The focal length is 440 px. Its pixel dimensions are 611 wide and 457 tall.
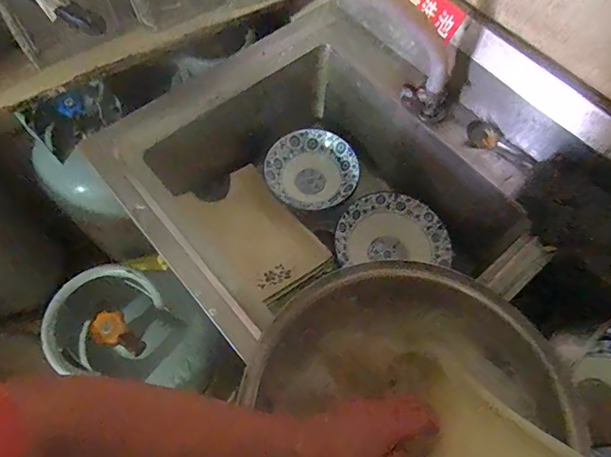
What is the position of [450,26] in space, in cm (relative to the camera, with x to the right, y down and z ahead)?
(23.5, -32.8, 71.6)

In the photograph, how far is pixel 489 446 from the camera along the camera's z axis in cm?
44.1

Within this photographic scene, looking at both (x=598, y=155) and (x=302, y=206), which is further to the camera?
(x=302, y=206)

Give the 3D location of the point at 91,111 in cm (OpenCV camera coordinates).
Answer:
(-46.5, -25.5, 95.7)

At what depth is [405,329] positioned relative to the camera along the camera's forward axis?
584 millimetres

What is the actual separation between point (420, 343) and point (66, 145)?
0.87m

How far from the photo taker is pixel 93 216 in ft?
3.66

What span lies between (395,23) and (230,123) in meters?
0.36

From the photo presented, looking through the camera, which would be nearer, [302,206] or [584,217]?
[584,217]

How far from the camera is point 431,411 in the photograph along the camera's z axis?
1.633 feet

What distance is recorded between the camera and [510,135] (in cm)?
74.4

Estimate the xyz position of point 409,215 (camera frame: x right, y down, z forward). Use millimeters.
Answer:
(210, -27, 893)

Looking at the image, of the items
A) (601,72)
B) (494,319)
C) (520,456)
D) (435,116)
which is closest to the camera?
(520,456)

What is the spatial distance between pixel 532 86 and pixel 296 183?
0.48m

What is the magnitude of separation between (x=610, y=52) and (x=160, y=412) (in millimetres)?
684

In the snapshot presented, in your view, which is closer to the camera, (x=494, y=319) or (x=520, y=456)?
(x=520, y=456)

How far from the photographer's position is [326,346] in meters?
0.57

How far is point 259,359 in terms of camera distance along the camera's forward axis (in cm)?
48.1

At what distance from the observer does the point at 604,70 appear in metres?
0.60

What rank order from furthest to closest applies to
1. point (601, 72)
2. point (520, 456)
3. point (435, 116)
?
point (435, 116) → point (601, 72) → point (520, 456)

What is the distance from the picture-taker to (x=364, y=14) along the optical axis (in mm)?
827

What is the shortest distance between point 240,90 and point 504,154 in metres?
0.48

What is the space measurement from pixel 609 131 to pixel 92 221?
1.10 m
